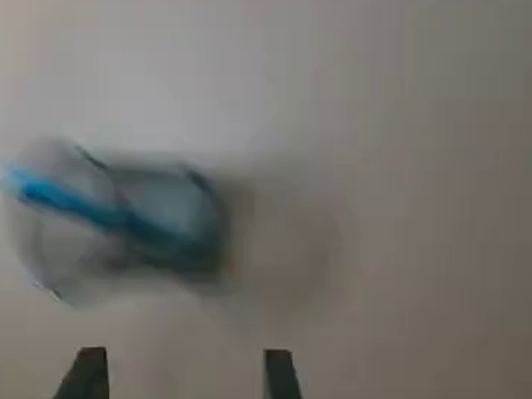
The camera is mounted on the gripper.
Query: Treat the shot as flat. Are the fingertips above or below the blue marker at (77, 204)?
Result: The fingertips appear below the blue marker at (77, 204) in the shot.
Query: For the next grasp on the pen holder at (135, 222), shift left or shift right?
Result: Pretty sure it's left.
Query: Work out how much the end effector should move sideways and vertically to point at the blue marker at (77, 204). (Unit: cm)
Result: About 8.1 cm to the left and 1.0 cm up.
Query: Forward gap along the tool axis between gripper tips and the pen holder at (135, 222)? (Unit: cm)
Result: That'd be 22.2 cm.
